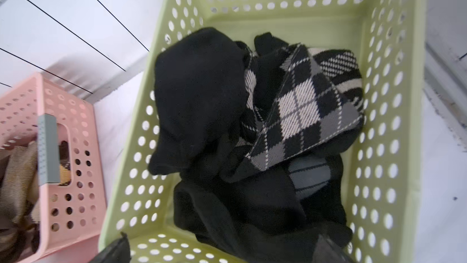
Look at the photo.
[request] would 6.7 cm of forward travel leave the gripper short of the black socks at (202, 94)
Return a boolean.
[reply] True
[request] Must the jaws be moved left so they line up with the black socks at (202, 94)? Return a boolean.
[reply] True
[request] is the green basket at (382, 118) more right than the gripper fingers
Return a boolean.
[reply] True
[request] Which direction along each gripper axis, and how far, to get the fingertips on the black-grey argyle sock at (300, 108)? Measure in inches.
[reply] Right: 2.6 in, up: 1.5 in and forward: 3.8 in
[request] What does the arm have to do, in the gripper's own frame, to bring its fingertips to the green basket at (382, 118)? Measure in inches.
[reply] Right: 4.6 in, up: 1.5 in and forward: 2.8 in
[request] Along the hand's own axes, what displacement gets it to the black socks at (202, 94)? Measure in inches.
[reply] Left: 0.7 in, up: 1.9 in and forward: 3.8 in
